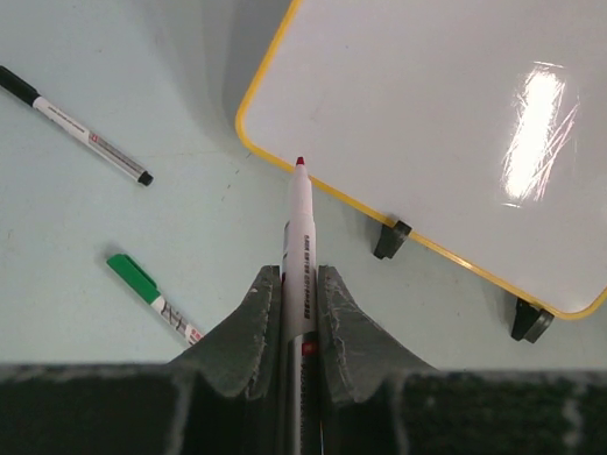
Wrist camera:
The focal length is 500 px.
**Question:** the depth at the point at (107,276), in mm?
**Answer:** 346 mm, roughly.

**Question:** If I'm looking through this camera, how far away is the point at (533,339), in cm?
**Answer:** The camera is 44.5 cm from the point at (533,339).

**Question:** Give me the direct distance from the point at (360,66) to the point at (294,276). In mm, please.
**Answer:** Roughly 278 mm.

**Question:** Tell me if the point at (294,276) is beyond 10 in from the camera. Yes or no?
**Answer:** no

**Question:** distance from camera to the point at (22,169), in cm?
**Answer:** The camera is 35.0 cm from the point at (22,169).

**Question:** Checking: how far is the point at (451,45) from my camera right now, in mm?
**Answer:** Looks like 361 mm.

